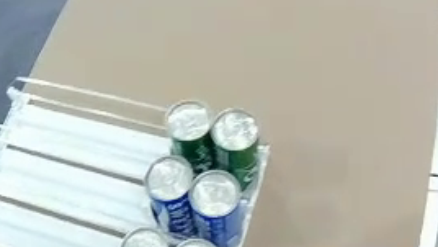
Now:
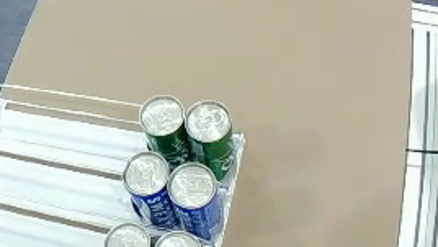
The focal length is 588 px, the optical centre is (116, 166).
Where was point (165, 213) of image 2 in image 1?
[185, 220]
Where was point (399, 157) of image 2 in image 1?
[422, 180]
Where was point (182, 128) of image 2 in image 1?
[208, 135]
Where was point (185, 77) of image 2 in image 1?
[212, 85]
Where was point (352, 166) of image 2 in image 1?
[375, 186]
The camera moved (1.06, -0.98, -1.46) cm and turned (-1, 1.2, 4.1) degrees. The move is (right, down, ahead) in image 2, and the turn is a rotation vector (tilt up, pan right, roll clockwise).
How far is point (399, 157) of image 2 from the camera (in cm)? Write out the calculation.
Match in image 1: (422, 180)
Lens distortion: too large to triangulate
Depth ≈ 71.6 cm
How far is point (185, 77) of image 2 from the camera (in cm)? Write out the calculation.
Match in image 1: (212, 85)
Lens distortion: small
Corrected for the turn = (212, 85) rotated by (1, -1.2, -4.1) degrees = (193, 69)
Disparity in x = 193 - 185 = 8 px, too small to triangulate
Depth ≈ 82.9 cm
